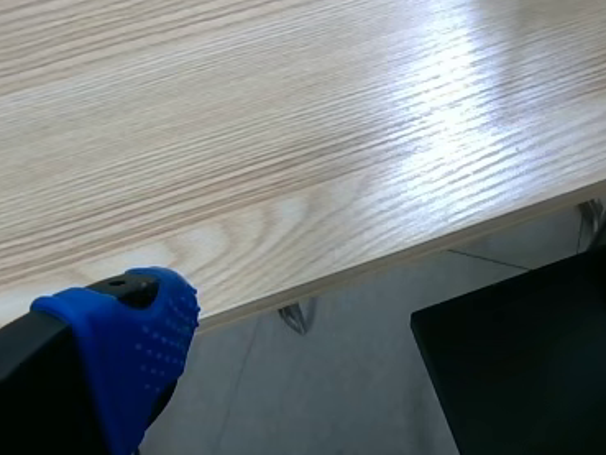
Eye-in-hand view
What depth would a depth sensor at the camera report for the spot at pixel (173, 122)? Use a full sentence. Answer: The spot at pixel (173, 122) lies at roughly 26.8 cm from the camera.
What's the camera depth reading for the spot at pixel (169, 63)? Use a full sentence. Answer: From the viewpoint of this photo, the spot at pixel (169, 63) is 28.0 cm away.
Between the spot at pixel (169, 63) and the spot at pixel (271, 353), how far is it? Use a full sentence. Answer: As the crow flies, the spot at pixel (271, 353) to the spot at pixel (169, 63) is 71.5 cm.
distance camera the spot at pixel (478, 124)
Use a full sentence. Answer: The picture puts the spot at pixel (478, 124) at a depth of 25.2 cm.
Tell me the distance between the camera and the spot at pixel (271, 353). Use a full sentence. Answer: The distance between the lens and the spot at pixel (271, 353) is 94.9 cm.
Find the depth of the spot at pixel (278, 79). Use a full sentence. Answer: Measured from the camera, the spot at pixel (278, 79) is 27.1 cm away.
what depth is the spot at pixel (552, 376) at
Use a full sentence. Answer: In camera coordinates, the spot at pixel (552, 376) has a depth of 42.2 cm.
